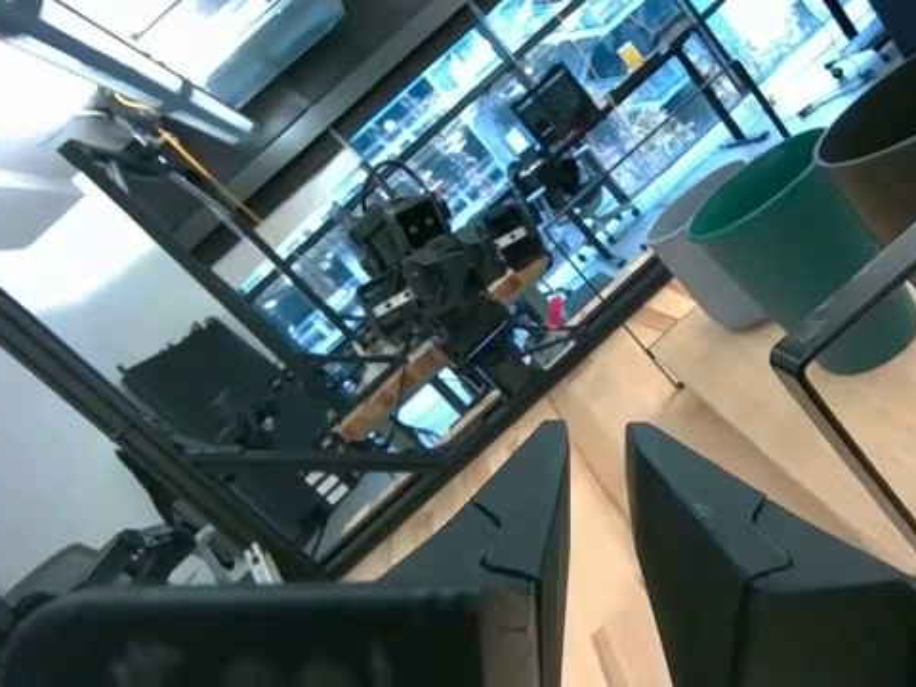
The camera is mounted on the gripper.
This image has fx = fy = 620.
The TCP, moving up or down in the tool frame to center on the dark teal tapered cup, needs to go 7 mm up.
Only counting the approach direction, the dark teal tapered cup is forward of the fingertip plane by 174 mm.
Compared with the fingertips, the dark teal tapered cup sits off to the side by 87 mm right.
